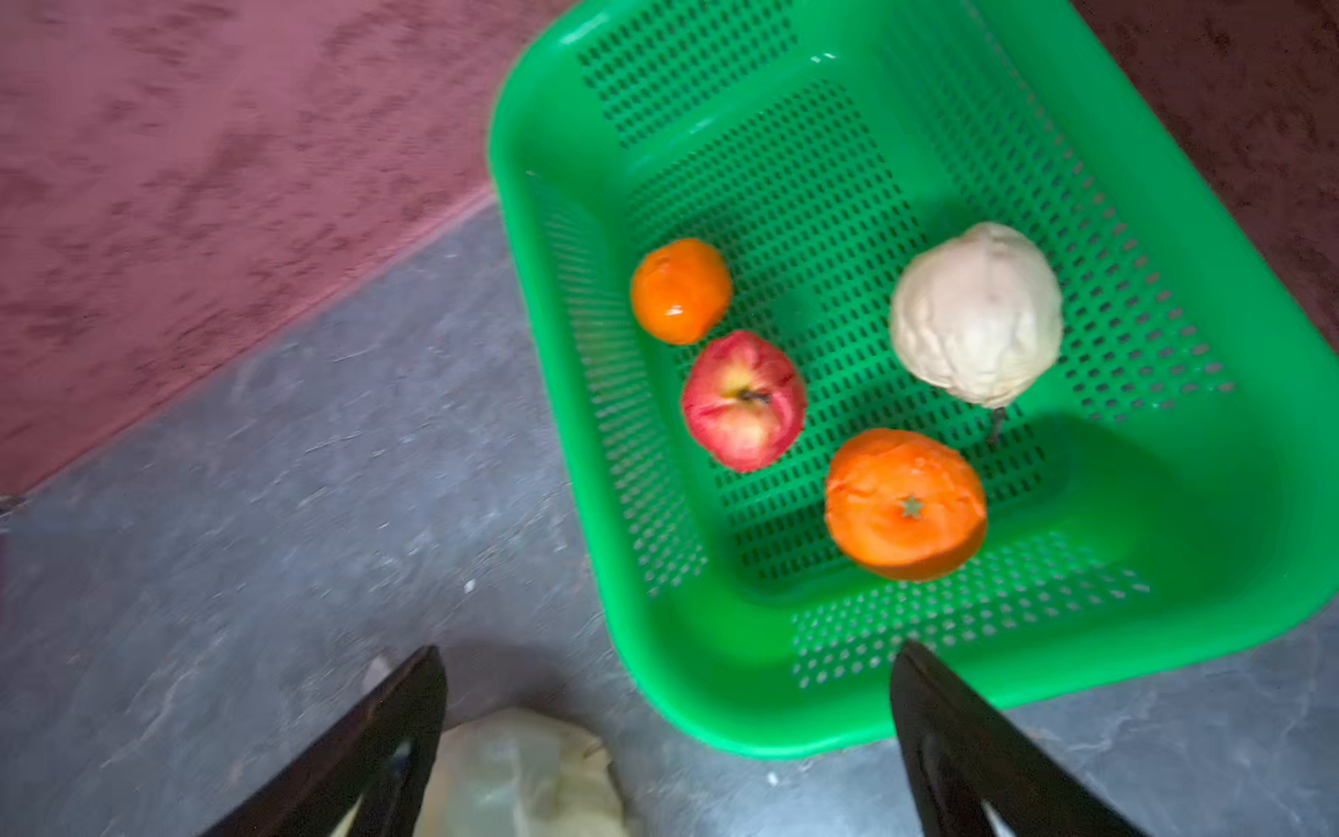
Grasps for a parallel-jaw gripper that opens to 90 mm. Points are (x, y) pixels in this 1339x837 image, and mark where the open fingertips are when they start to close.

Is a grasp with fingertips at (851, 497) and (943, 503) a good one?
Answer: No

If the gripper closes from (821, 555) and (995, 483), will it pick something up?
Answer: Yes

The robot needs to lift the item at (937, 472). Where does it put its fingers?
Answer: [[824, 546], [969, 455]]

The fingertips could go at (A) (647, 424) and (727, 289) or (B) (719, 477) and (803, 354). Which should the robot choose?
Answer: B

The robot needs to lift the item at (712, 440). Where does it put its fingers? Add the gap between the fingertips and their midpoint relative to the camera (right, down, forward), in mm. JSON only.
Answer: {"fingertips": [[691, 459], [805, 352]], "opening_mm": 84, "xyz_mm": [48, 0, 261]}

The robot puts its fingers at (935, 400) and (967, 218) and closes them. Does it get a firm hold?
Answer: Yes

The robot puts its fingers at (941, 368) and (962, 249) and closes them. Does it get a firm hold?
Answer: No

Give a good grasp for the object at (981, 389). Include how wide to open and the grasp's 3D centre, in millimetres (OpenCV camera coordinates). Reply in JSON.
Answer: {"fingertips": [[939, 241], [1026, 401]], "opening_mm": 85, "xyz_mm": [156, -41, 229]}

